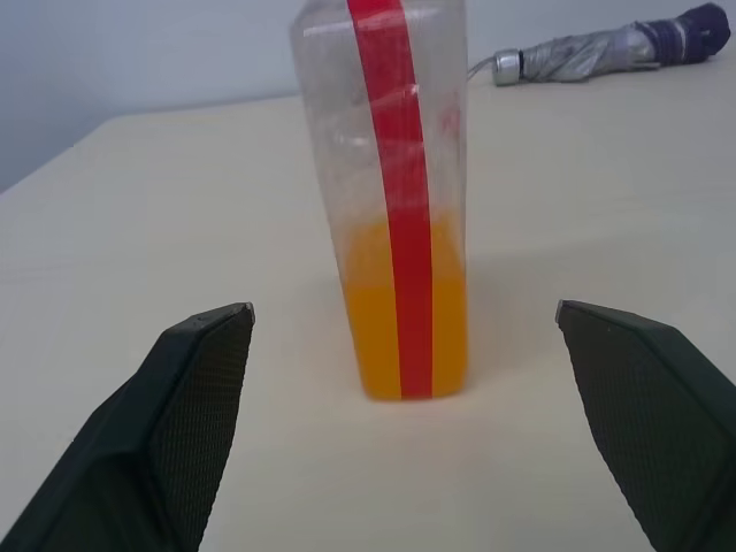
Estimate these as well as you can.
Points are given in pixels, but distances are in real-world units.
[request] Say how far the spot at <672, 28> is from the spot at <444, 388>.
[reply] 0.514 m
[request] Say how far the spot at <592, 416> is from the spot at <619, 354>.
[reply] 0.017 m
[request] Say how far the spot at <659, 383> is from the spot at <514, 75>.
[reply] 0.503 m
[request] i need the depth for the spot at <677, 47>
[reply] 0.474 m
